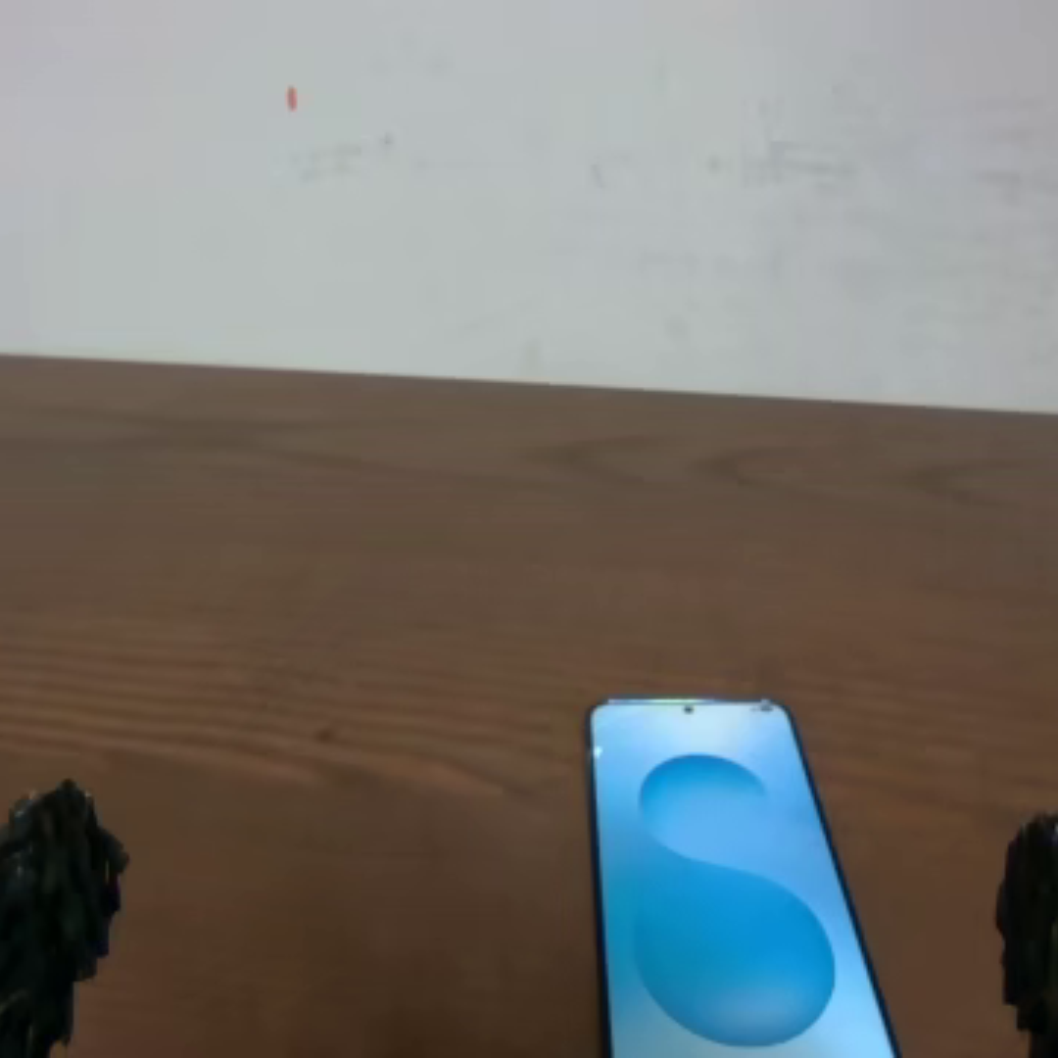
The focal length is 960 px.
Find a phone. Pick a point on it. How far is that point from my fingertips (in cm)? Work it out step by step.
Where the fingertips would meet: pixel (547, 868), depth ≈ 9.5 cm
Phone: pixel (736, 959), depth ≈ 26.1 cm
Forward = object depth - fingertip depth = 26.1 - 9.5 = 16.6 cm
Right of the fingertips ≈ 5.0 cm
Down from the fingertips ≈ 8.4 cm
Total distance = √(forward² + right² + down²) = √(16.6² + 5.0² + 8.4²) = 19.3 cm
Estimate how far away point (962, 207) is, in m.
0.551
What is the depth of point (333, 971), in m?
0.264
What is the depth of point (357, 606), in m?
0.409
